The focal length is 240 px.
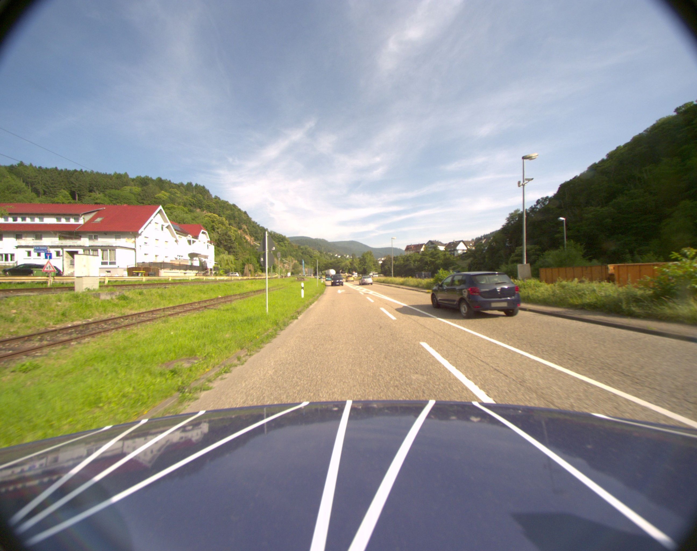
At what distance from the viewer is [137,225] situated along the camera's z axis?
36.0 m

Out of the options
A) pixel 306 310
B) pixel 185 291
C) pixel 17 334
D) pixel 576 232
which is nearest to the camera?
pixel 17 334

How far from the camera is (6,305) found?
800 cm

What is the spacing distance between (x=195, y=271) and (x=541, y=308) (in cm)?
5216

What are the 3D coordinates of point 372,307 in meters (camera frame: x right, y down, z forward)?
(1.13, 1.51, 12.52)

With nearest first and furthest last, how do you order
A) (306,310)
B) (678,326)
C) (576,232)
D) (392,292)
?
1. (678,326)
2. (306,310)
3. (392,292)
4. (576,232)

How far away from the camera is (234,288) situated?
2513 cm

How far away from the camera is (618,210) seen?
6972 cm

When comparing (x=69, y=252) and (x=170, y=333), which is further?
(x=69, y=252)

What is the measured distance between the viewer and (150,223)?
3843cm

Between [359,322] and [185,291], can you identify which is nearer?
[359,322]

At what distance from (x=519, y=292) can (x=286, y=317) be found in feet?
25.0

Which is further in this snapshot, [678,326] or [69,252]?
[69,252]

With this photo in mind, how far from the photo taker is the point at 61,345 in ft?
21.1

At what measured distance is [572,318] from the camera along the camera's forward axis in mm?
7382

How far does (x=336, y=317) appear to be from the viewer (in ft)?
33.1

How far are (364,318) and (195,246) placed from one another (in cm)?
5169

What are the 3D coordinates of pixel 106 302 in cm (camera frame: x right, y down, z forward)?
(-1060, 104, 1067)

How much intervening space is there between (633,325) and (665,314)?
0.76 metres

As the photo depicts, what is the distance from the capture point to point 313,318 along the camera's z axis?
990 centimetres

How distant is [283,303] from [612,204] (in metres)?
98.5

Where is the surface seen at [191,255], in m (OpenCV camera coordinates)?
(-32.35, -4.60, 50.01)

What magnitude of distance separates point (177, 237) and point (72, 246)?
12884mm
